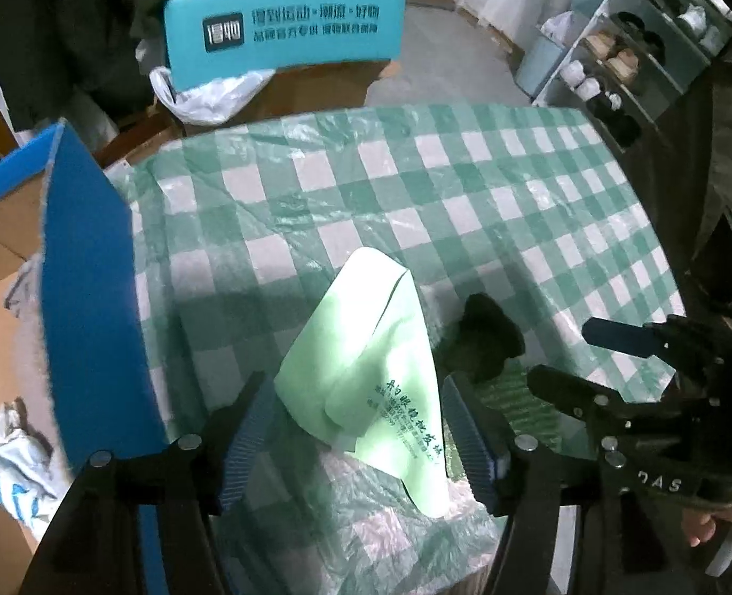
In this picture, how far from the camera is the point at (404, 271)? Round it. I'd say 25cm.
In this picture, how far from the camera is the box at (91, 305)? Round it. I'd say 12cm.
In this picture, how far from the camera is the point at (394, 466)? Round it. I'd say 20cm.
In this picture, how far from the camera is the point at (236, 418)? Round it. I'd say 8cm.
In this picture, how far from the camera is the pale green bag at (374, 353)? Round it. I'd say 21cm.
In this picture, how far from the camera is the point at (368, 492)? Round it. I'd say 19cm.
